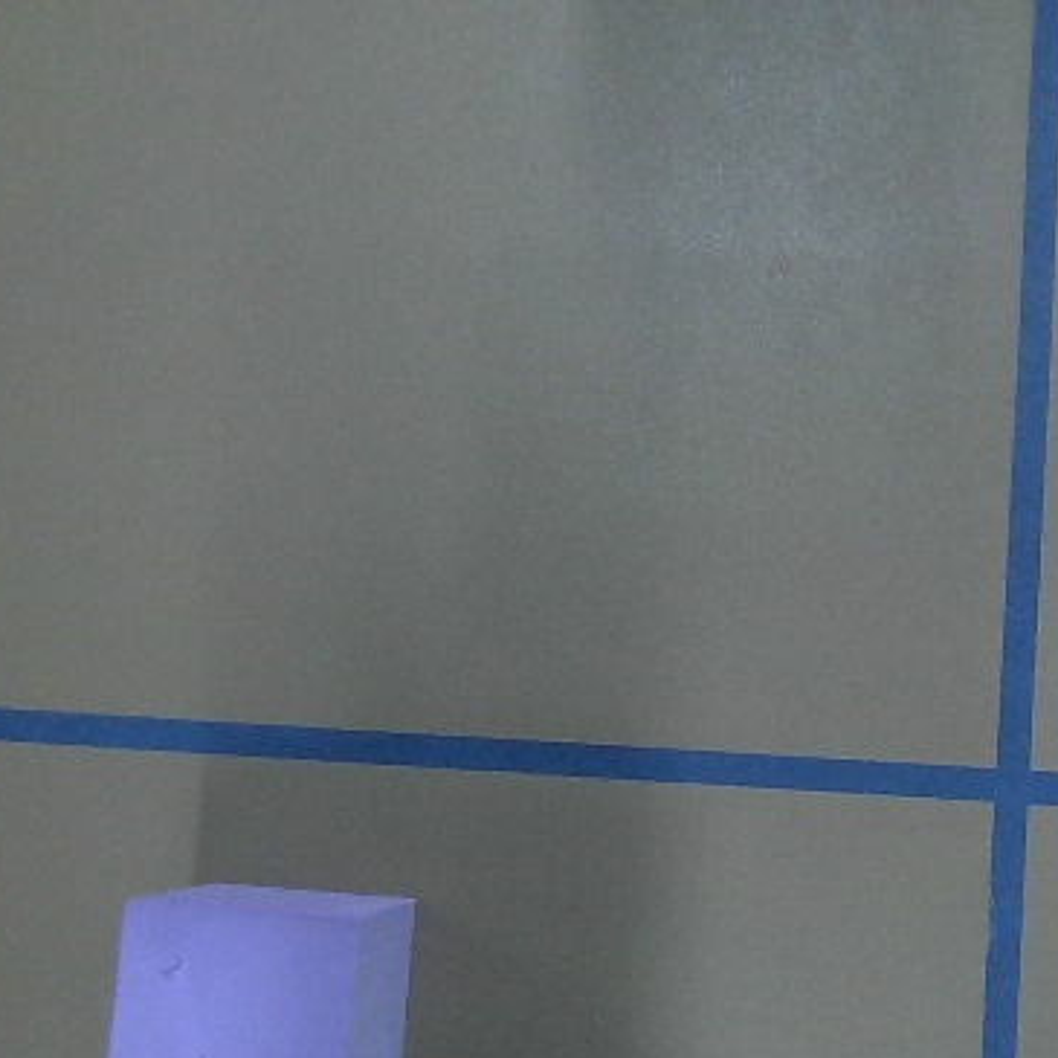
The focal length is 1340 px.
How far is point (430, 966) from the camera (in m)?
0.397
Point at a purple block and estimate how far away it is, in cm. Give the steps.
Location: (259, 998)
Opposite edges: (114, 1007), (405, 1031)
Apparent span = sqrt((405 - 114)**2 + (1031 - 1007)**2) = 292 px
Physical span ~ 8.0 cm
Depth = focal length * physical span / apparent span = 1340 * 8.0 / 292 = 36.7 cm
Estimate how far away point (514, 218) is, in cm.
41.4
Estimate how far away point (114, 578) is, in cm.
40.8
